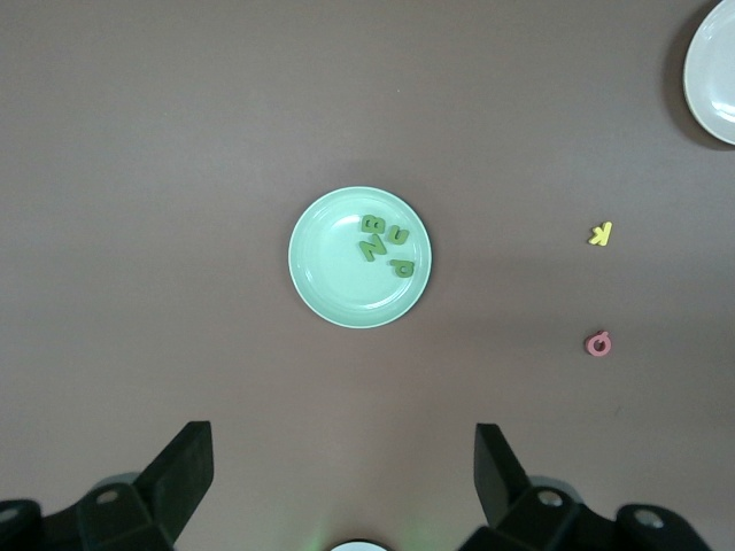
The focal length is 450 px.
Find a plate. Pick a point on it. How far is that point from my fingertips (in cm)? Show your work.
Where the fingertips would meet: at (343, 448), depth ≈ 16.4 cm
Plate: at (361, 247), depth ≈ 63.6 cm
Ahead = object depth - fingertip depth = 63.6 - 16.4 = 47.2 cm
Right of the fingertips ≈ -0.4 cm
Down from the fingertips ≈ -10.9 cm
Total distance = √(ahead² + right² + down²) = √(47.2² + (-0.4)² + (-10.9)²) = 48.4 cm
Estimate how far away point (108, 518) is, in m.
0.097
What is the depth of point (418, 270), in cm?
63.0
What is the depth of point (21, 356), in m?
0.696
